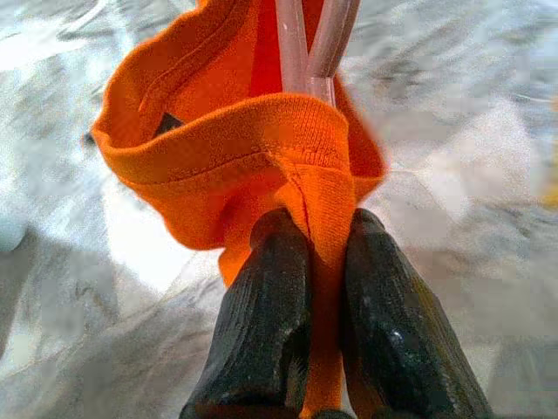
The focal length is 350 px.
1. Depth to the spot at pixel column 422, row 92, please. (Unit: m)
It's roughly 0.964 m from the lens.
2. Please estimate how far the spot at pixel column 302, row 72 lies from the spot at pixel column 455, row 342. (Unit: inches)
It comes to 2.7 in.
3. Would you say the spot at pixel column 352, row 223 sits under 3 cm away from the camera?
No.
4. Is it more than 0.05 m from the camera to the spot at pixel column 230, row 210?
Yes.
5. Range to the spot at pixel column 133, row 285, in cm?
About 75.0 cm from the camera.
